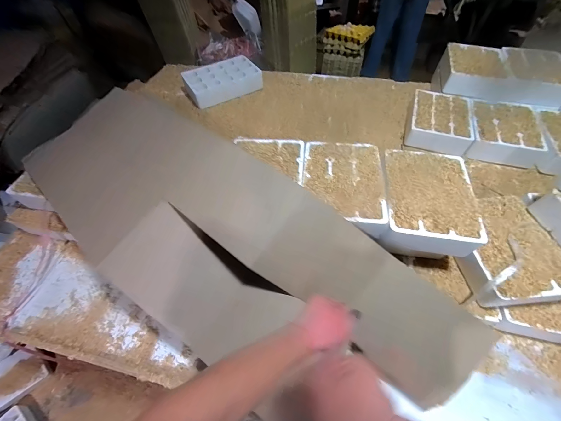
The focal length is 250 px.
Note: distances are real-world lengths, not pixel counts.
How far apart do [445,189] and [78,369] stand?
167.5 cm

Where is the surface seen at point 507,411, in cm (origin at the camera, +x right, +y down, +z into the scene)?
(46.4, 41.1, 50.6)

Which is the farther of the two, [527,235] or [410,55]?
[410,55]

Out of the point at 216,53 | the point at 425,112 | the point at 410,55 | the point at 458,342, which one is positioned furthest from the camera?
the point at 410,55

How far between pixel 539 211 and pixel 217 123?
0.968 meters

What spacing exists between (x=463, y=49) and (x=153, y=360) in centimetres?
139.2

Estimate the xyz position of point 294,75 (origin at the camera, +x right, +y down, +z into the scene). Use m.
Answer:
(0.063, -0.612, 1.123)

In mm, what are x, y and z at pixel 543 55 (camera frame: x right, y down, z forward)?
(919, -540, 863)

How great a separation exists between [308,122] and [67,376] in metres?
1.590

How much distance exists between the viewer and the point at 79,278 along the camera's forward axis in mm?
688

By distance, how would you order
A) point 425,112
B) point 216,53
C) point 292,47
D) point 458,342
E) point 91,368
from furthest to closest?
point 216,53 → point 292,47 → point 91,368 → point 425,112 → point 458,342

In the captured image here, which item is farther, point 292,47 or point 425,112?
point 292,47

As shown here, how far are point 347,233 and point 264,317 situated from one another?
248 mm

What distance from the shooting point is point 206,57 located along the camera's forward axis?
2039 mm

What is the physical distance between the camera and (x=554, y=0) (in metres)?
1.450

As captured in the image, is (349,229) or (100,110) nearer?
(349,229)

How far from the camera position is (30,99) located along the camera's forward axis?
143.5 cm

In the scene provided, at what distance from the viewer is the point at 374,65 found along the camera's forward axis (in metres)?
2.446

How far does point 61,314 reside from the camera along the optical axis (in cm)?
63.4

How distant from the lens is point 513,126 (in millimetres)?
747

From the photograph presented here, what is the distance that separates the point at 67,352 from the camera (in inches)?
22.09

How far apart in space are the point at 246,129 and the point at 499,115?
83.8 centimetres

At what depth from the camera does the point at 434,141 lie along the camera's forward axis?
2.586ft
